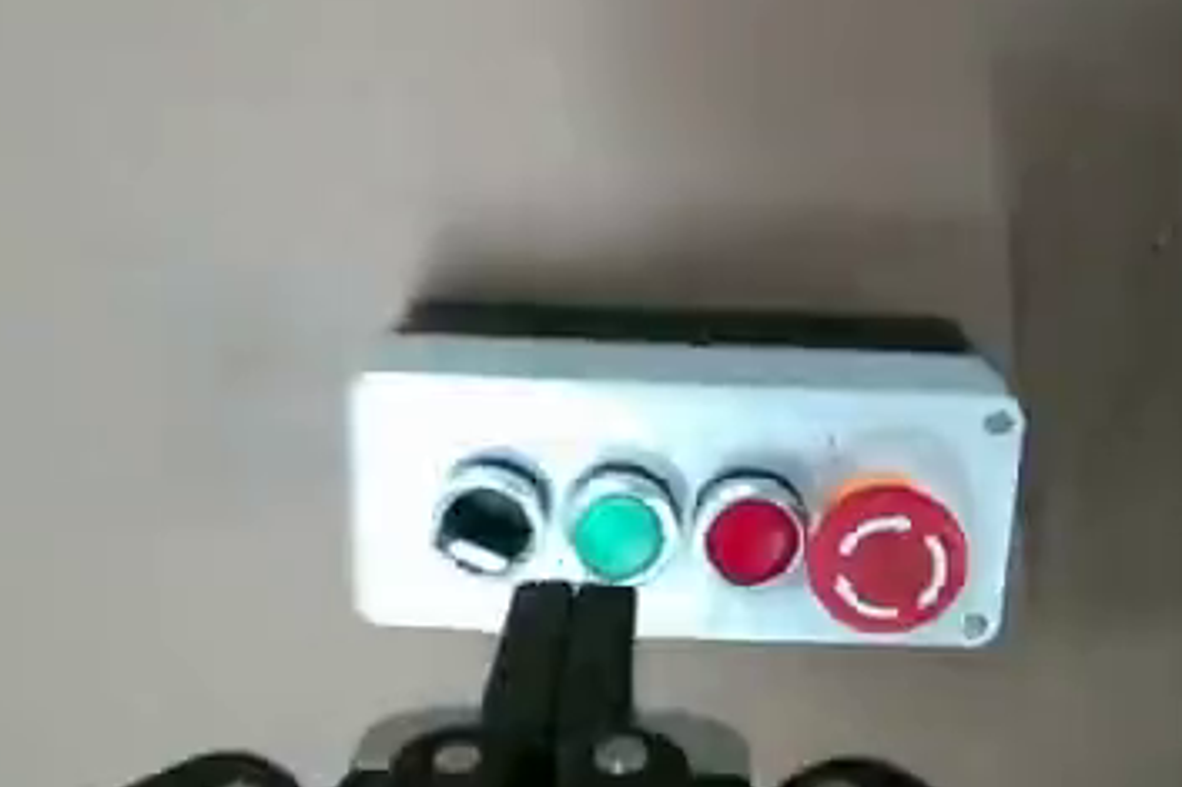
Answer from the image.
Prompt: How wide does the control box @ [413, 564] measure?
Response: Somewhere near 3.8 in.

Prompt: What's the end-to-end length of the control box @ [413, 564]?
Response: I'd guess 6.8 in.

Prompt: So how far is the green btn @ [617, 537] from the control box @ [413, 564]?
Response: Somewhere around 2.2 in.

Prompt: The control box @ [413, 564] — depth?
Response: About 13.3 in.

